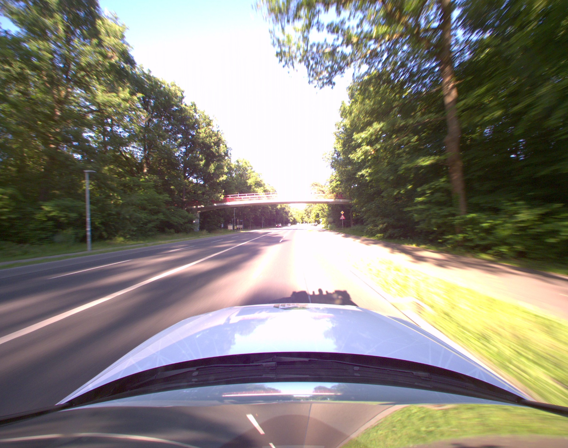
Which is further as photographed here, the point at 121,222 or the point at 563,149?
the point at 121,222

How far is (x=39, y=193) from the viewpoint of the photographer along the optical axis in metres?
20.8

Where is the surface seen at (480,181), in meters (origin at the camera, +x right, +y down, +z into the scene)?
(9.48, -2.03, 10.45)

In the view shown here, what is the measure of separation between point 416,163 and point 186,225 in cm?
2978

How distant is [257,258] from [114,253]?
8.23 metres

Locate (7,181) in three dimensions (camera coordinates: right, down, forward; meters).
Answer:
(-25.07, -3.63, 19.01)

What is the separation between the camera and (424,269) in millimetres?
6288

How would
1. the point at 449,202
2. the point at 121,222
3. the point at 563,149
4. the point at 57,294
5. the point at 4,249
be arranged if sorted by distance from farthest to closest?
the point at 121,222 → the point at 4,249 → the point at 449,202 → the point at 563,149 → the point at 57,294

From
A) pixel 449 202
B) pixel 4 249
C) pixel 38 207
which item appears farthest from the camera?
pixel 38 207

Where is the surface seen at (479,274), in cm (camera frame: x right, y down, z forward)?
(526, 141, 584)

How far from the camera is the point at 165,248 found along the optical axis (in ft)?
45.2

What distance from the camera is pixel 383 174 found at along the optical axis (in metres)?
12.0

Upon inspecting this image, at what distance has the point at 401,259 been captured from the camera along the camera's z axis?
8.41 m

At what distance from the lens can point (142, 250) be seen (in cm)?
1269

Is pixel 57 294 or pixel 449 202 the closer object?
pixel 57 294

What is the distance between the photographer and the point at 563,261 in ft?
20.8

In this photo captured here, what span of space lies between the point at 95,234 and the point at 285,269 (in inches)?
915

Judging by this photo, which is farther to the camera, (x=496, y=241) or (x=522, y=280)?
(x=496, y=241)

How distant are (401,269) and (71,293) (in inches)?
331

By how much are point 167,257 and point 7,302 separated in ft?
19.1

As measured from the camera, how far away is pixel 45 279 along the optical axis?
602cm

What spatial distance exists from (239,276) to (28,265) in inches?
339

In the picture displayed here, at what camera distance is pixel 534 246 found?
6862 millimetres
